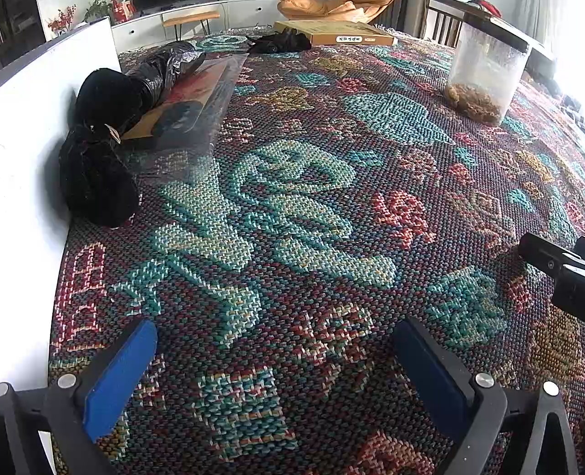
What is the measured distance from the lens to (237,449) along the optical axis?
3.15 inches

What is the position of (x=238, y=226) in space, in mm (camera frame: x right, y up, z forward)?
(-27, 5, 142)

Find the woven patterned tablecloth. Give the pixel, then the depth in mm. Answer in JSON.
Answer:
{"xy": [293, 218], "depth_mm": 148}

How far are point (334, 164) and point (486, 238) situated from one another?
0.364 feet

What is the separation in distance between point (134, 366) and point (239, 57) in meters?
0.320

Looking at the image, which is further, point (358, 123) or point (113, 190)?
point (358, 123)

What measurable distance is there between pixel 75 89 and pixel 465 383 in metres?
0.274

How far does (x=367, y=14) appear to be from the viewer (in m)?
1.527

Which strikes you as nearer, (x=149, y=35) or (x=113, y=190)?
(x=113, y=190)

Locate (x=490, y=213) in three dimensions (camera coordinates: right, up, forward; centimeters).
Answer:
(13.9, 1.7, 16.1)

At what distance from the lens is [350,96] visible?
0.790 ft

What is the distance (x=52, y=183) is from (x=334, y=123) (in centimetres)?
20.5

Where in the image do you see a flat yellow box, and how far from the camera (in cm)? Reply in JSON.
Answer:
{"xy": [336, 34], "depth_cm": 35.5}

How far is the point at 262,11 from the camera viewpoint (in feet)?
6.457

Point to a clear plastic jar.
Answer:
(486, 75)

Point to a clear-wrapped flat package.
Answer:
(188, 109)

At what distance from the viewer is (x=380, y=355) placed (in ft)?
0.349

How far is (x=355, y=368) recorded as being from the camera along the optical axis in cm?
10.3

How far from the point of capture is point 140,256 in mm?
128

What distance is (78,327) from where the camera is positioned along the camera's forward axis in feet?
0.333

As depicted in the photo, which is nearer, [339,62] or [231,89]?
[231,89]
